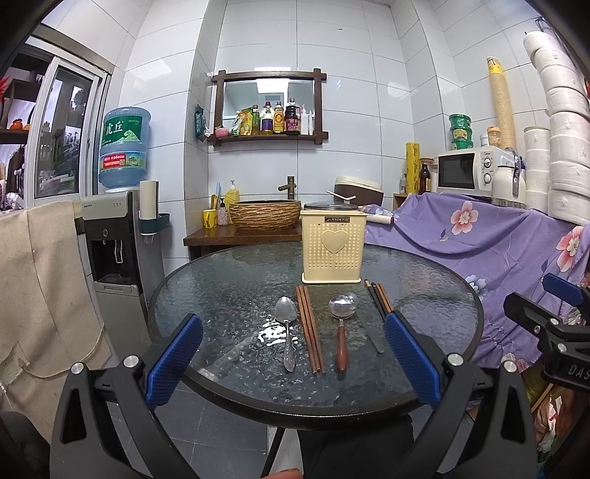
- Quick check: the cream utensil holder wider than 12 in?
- no
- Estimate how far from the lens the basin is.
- ~41.3 in
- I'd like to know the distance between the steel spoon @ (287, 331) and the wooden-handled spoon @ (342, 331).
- ~3.2 in
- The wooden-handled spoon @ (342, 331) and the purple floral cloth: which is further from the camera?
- the purple floral cloth
